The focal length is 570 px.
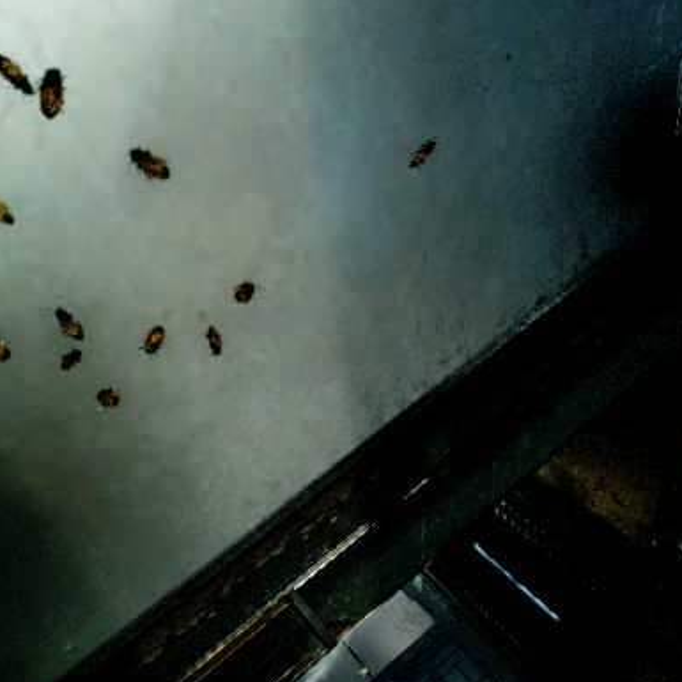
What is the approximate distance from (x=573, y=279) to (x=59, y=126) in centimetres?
91

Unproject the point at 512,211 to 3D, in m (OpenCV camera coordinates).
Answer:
(0.27, -0.20, 0.94)

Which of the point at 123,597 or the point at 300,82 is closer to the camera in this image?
the point at 300,82

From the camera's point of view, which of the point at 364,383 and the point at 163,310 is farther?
the point at 364,383

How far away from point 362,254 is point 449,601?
905 cm

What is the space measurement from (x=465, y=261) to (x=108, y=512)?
64 cm

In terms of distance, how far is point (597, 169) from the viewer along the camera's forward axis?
1020mm

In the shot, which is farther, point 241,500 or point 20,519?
point 241,500

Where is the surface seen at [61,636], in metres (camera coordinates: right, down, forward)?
(-0.40, 0.42, 0.75)

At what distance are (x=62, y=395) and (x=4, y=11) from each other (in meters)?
0.35

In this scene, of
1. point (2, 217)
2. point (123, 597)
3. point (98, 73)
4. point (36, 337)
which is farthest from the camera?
point (123, 597)

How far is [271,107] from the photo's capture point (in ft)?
2.11

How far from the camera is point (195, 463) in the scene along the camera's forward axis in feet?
2.52

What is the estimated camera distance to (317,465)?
91 cm

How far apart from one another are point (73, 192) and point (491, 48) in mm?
548

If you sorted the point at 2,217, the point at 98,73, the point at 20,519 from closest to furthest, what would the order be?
the point at 2,217, the point at 98,73, the point at 20,519

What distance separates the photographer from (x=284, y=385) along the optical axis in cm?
80

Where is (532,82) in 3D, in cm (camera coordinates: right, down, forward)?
(27, -35, 85)

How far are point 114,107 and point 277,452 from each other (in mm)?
496

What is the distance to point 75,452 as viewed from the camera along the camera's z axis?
25.9 inches

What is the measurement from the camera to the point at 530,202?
0.95 m

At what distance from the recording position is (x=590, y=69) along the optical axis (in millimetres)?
908

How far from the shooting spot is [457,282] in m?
0.93
